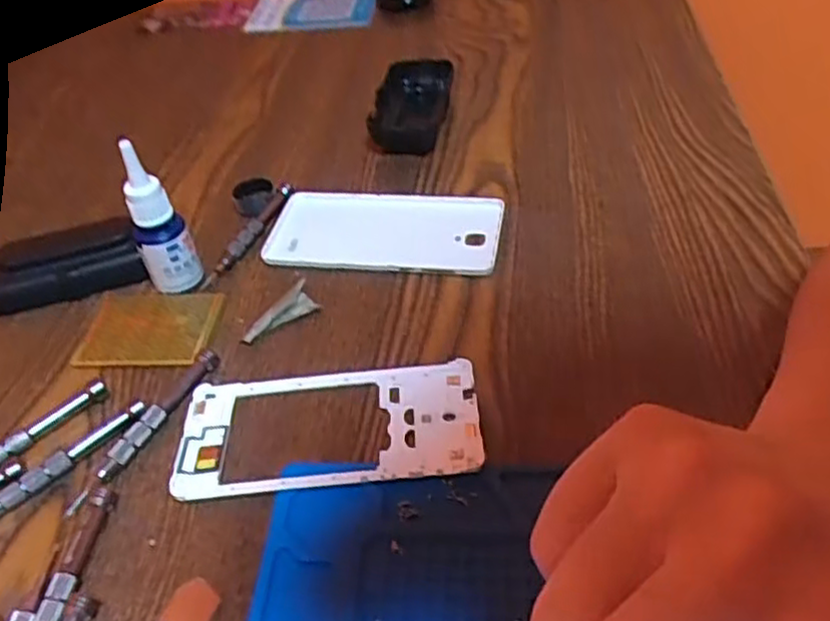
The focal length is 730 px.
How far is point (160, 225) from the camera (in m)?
0.401
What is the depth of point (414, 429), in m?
0.349
